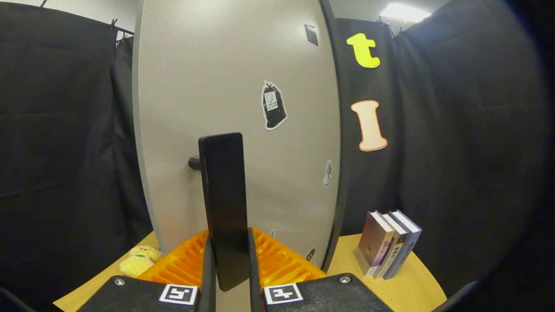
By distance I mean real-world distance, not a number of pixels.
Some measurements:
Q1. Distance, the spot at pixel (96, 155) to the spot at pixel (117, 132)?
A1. Approx. 18.7 cm

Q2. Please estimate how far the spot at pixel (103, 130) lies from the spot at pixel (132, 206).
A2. Approx. 48.9 cm

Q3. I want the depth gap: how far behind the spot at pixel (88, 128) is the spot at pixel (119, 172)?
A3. Approx. 15.4 cm

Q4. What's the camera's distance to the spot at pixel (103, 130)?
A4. Approx. 82.5 cm

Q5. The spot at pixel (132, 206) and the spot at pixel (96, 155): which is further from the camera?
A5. The spot at pixel (132, 206)

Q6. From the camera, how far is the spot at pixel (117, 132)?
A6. Approx. 88.1 cm

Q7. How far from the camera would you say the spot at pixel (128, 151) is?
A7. Approx. 88.1 cm

